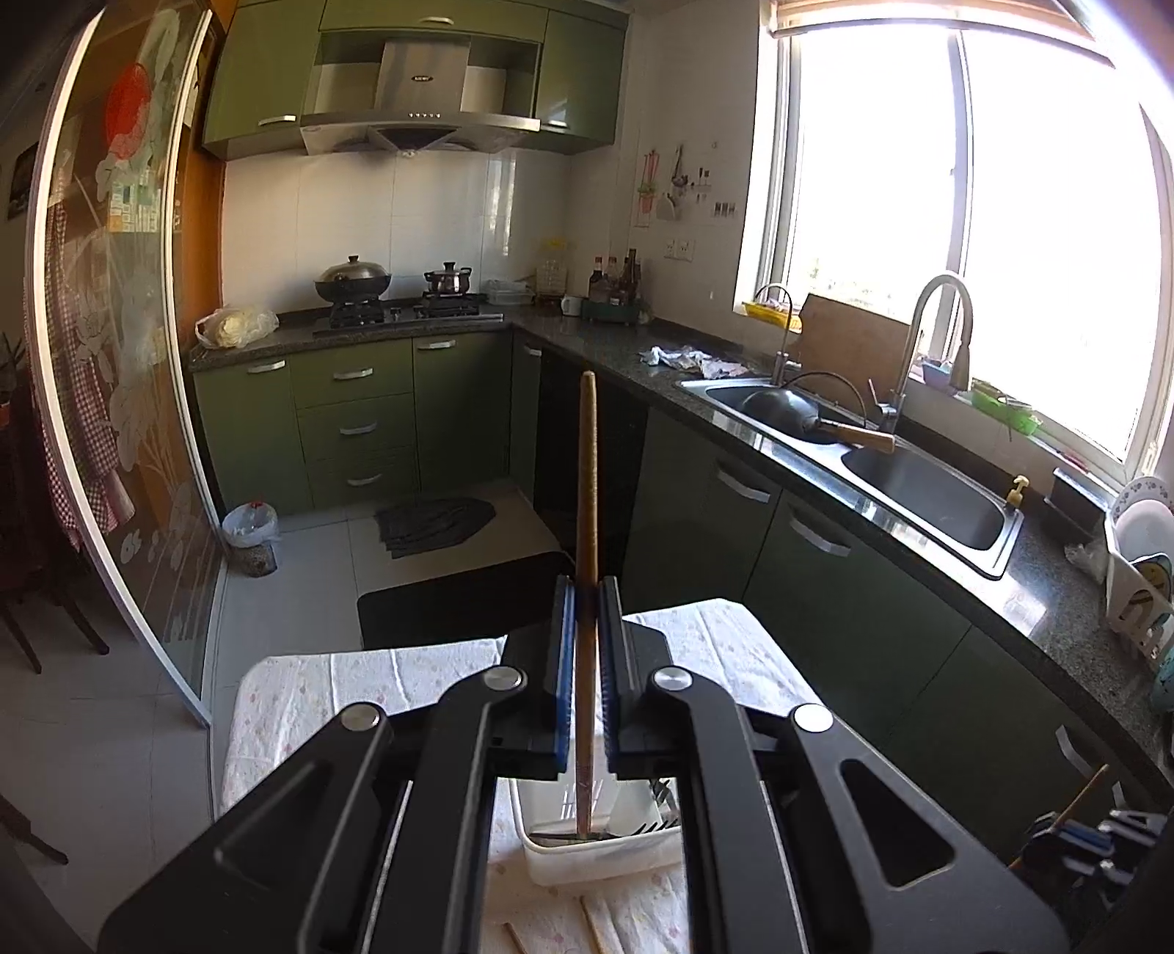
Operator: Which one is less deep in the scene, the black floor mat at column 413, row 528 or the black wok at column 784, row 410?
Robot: The black wok.
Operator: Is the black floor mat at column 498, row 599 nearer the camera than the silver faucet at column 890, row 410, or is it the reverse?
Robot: The silver faucet.
